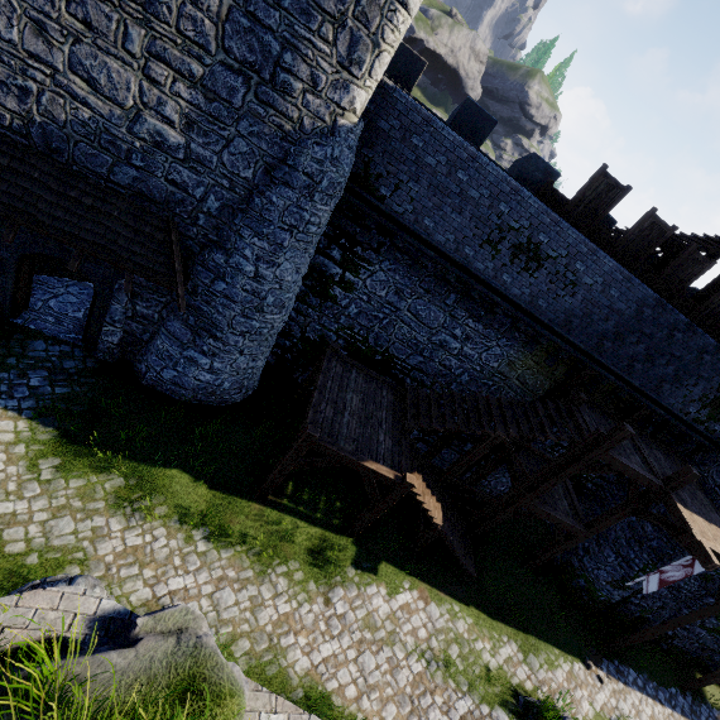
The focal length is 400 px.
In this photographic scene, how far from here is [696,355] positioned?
43.4ft

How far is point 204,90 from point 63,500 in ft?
31.4

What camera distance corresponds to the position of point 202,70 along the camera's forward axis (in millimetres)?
8294

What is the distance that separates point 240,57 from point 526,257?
8784 mm

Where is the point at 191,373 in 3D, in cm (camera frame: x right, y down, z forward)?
(-498, 38, 1208)

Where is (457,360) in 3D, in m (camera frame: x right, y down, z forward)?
(3.62, 0.01, 14.80)

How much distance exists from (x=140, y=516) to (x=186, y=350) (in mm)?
4543

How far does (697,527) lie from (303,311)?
13.9 meters

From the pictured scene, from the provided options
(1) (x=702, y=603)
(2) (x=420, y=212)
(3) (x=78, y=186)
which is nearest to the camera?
(3) (x=78, y=186)

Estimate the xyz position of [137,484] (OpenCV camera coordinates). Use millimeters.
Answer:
(-5606, 3126, 10332)

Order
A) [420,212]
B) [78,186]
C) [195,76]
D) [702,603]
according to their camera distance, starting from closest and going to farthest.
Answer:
[195,76], [78,186], [420,212], [702,603]

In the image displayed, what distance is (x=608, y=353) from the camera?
13.5 metres

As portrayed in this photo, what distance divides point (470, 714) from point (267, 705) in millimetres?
8397

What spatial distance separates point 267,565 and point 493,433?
7.34 meters

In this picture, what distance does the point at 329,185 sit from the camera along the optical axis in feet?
31.8

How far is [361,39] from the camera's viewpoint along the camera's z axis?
809cm

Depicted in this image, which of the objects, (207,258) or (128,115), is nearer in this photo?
(128,115)

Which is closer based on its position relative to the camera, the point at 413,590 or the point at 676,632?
the point at 413,590

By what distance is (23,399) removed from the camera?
10.4 metres

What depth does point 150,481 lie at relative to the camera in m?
10.4

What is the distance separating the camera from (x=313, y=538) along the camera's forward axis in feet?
38.6

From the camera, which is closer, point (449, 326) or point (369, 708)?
point (369, 708)

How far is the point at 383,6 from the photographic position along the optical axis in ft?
25.6
